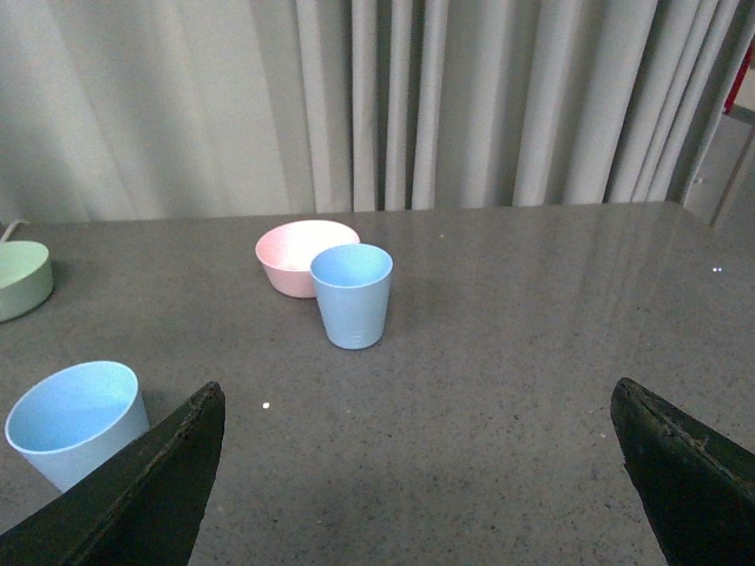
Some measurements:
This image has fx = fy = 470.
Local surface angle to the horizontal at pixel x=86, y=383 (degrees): 74°
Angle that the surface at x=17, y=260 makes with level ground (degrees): 38°
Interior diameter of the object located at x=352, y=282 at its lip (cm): 7.1 cm
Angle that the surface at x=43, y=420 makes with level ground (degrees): 74°
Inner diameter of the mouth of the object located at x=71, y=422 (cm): 7.0 cm
